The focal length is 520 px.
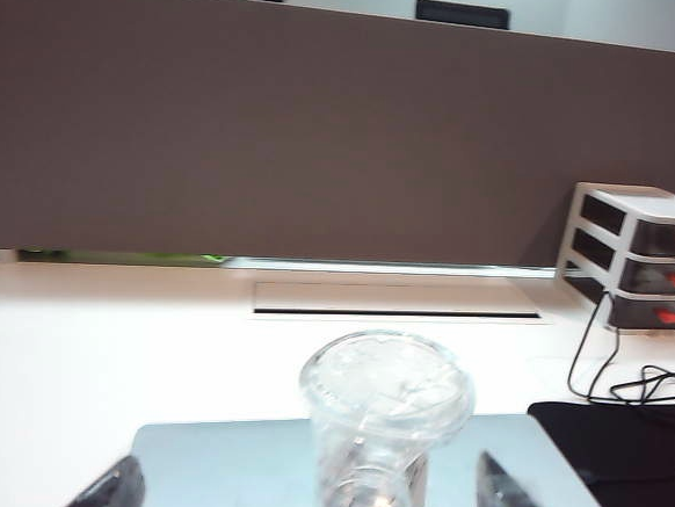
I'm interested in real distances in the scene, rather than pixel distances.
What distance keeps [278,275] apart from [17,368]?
0.33 meters

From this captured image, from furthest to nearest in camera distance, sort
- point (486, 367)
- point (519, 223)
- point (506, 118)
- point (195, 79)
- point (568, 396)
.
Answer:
point (519, 223)
point (506, 118)
point (195, 79)
point (486, 367)
point (568, 396)

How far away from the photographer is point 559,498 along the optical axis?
14.26 inches

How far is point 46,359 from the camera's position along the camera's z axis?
0.51 metres

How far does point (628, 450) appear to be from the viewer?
436 millimetres

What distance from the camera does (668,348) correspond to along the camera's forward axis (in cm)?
62.4

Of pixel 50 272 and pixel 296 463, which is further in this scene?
pixel 50 272

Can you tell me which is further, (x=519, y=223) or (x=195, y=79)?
(x=519, y=223)

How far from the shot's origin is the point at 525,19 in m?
3.51

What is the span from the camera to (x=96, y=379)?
0.48m

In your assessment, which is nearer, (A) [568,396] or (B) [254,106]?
(A) [568,396]

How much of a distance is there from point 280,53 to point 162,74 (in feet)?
0.46

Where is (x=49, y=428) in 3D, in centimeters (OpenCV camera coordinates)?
(-22.4, 13.6, 41.8)

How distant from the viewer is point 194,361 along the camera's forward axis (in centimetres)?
52.0

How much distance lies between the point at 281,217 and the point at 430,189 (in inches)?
8.25

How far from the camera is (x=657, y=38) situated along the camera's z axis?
2875 mm

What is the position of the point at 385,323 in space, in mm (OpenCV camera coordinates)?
(58, 84, 627)

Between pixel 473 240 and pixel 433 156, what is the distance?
0.14 metres

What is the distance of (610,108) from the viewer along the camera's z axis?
27.87 inches

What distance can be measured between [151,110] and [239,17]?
0.498 feet

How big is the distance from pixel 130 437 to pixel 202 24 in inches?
17.85

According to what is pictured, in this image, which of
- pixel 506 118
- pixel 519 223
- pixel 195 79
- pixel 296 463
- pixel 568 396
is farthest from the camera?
pixel 519 223

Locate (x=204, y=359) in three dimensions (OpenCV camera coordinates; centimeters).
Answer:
(-13.1, 10.5, 52.6)
